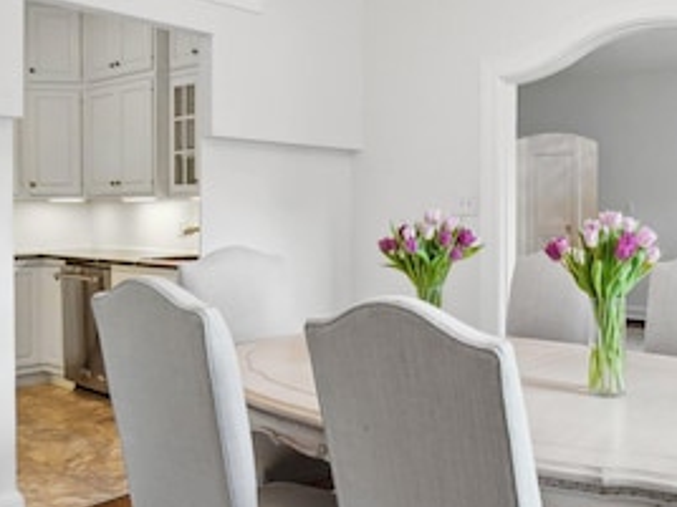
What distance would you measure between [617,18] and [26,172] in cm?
429

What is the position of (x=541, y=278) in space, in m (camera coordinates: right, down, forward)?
(0.79, 0.10, 2.88)

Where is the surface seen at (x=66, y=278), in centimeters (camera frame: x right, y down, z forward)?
(-163, 14, 531)

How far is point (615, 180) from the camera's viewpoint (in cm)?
762

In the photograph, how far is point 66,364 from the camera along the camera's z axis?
5331 millimetres

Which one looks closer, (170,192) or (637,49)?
(170,192)

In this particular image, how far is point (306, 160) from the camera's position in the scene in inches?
169

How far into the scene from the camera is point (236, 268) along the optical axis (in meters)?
3.01

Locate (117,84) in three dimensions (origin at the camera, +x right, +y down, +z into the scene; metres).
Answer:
(-1.40, -1.14, 5.47)

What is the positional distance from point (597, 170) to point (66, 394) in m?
5.22

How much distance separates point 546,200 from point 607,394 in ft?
18.4

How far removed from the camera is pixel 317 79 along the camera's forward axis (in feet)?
13.6

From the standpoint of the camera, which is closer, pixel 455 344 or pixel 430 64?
pixel 455 344

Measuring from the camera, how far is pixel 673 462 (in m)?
1.32

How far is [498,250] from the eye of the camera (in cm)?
371

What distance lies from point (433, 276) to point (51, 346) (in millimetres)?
3785

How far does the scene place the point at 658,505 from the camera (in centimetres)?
130

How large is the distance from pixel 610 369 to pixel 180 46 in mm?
3919

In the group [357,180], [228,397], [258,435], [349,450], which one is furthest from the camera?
[357,180]

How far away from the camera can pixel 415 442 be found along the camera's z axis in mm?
1222

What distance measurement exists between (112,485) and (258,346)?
136 centimetres

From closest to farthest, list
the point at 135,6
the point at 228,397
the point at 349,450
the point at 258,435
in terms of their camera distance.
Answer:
1. the point at 349,450
2. the point at 228,397
3. the point at 258,435
4. the point at 135,6
